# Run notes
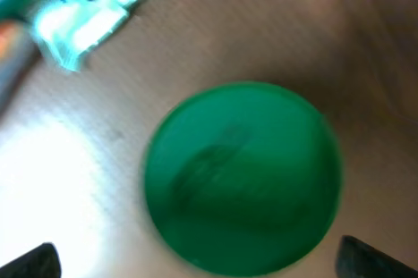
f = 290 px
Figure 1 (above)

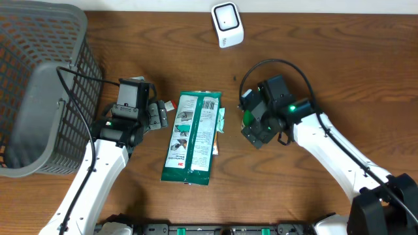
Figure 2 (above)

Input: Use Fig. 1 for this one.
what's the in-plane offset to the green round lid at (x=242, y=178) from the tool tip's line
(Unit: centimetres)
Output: 1.8 centimetres to the right; 2.1 centimetres up
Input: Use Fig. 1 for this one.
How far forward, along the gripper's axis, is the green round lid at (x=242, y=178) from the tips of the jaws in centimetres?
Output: about 2.0 centimetres
